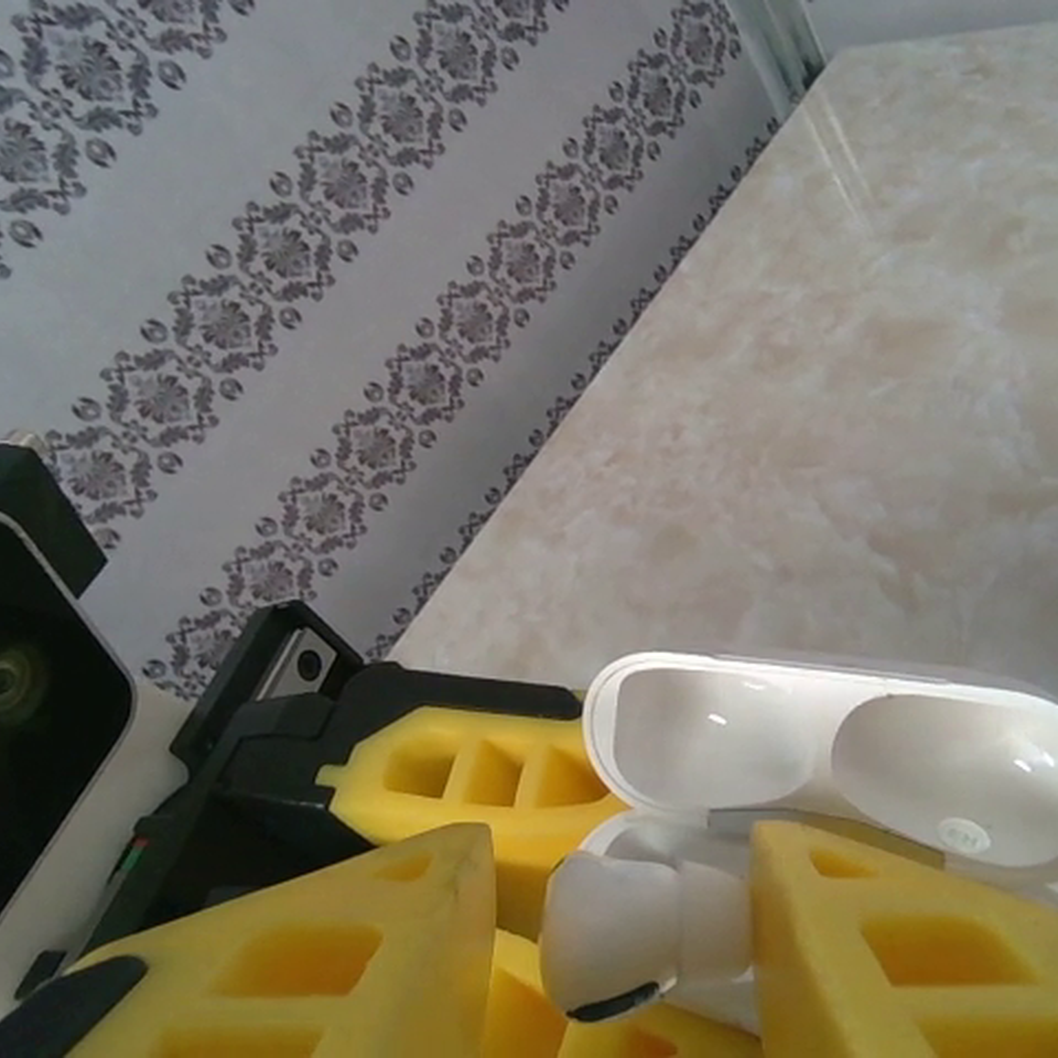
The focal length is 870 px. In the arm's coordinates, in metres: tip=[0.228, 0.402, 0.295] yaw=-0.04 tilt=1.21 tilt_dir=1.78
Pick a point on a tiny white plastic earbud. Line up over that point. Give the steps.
Tiny white plastic earbud: at (633, 926)
Where the gripper would land: (623, 865)
Gap right in the image ≈ 0.003 m
Gap up in the image ≈ -0.008 m
Image right, in the arm's axes = (cos(yaw), sin(yaw)) = (cos(-0.04), sin(-0.04)) = (0.999, -0.040)
Image up, in the arm's axes = (-sin(yaw), cos(yaw)) = (0.040, 0.999)
Move = gap right × image right + gap up × image up = 0.003 × (0.999, -0.040) + (-0.008) × (0.040, 0.999) = (0.003, -0.008) m
Target = tip + move = (0.228, 0.402) + (0.003, -0.008) = (0.231, 0.394) m
Length of the move = √(0.003² + (-0.008)²) = 0.009 m
Already lined up (within 0.02 m)? 0.009 < 0.02, so yes
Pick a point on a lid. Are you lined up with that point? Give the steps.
Lid: at (973, 765)
Where the gripper would land: (623, 865)
Gap right in the image ≈ 0.036 m
Gap up in the image ≈ 0.009 m
Image right, in the arm's axes = (cos(yaw), sin(yaw)) = (cos(-0.04), sin(-0.04)) = (0.999, -0.040)
Image up, in the arm's axes = (-sin(yaw), cos(yaw)) = (0.040, 0.999)
Move = gap right × image right + gap up × image up = 0.036 × (0.999, -0.040) + 0.009 × (0.040, 0.999) = (0.036, 0.008) m
Target = tip + move = (0.228, 0.402) + (0.036, 0.008) = (0.264, 0.410) m
Length of the move = √(0.036² + 0.008²) = 0.037 m
Lined up (within 0.02 m)? 0.037 ≥ 0.02, so no
